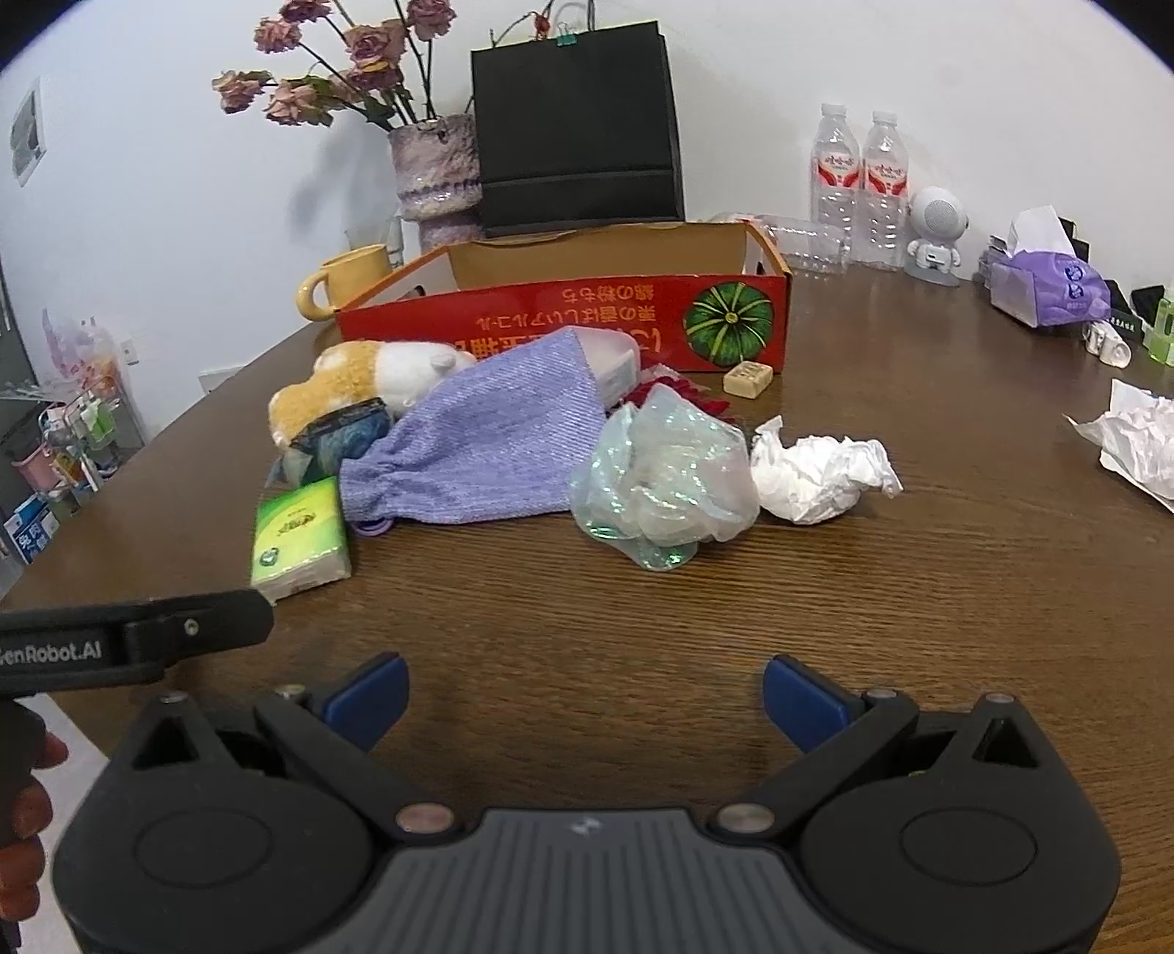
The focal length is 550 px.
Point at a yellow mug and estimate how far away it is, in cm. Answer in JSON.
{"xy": [345, 283], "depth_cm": 59.8}
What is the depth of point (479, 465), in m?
0.27
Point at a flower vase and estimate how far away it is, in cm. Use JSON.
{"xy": [434, 177], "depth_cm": 60.7}
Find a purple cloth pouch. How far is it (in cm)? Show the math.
Location: (485, 448)
Opposite edges: (342, 506), (601, 405)
Apparent size = sqrt((601 - 342)^2 + (506 - 405)^2) = 278 px
True size ≈ 13.6 cm
Distance from the camera = focal length * true size / apparent size = 550 * 13.6 / 278 = 26.9 cm
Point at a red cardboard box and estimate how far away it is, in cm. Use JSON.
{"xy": [514, 323], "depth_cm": 35.2}
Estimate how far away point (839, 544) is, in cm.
21.9
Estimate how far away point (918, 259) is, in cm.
56.9
